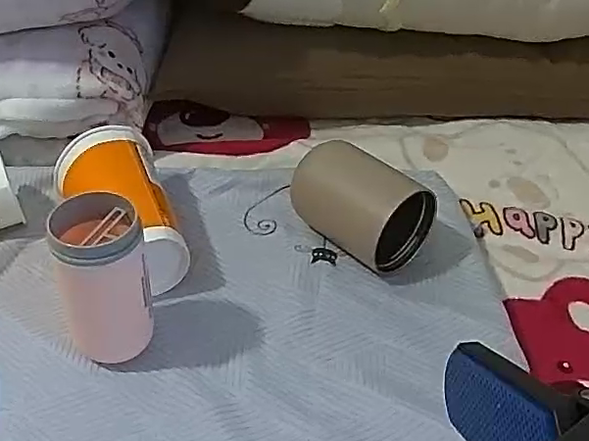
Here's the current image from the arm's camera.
Operator: The taupe cup located at (369,209): which way does the pink cup located at (91,231) have to move to get there, right or left?
Robot: right
Operator: is the pink cup located at (91,231) left or right of the light blue cloth located at (282,416) in this picture?
Robot: left
Operator: Does the taupe cup located at (369,209) have a width larger than 18 centimetres? Answer yes or no.
Robot: no
Operator: Which way in the image, up or down, should the robot move the taupe cup located at (369,209) to put it at the light blue cloth located at (282,416)?
Robot: down
Operator: in the photo, does the pink cup located at (91,231) have to go down or up to get to the light blue cloth located at (282,416)?
Robot: down
Operator: Is the 10 centimetres opening of the gripper too small for the pink cup located at (91,231)? Answer yes or no.
Robot: no
